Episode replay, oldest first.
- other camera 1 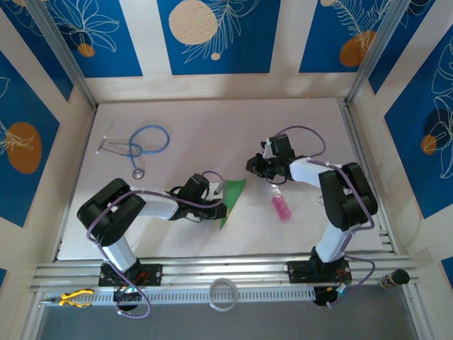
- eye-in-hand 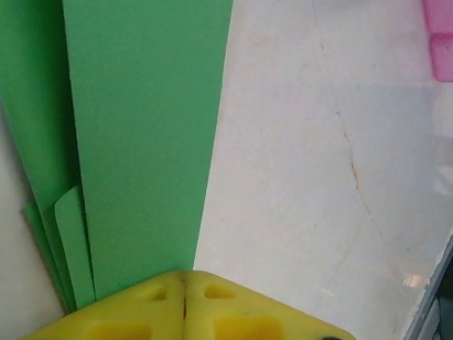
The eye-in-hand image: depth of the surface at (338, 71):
5.7 in
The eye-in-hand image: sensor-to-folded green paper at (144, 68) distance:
2.9 in
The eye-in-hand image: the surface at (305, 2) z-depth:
4.9 in
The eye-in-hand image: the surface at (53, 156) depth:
2.6 in
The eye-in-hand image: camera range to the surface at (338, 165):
6.1 in
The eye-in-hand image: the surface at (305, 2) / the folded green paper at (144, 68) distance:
2.7 in
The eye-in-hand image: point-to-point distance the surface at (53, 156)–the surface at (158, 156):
0.8 in
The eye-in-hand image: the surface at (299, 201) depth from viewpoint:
5.4 in
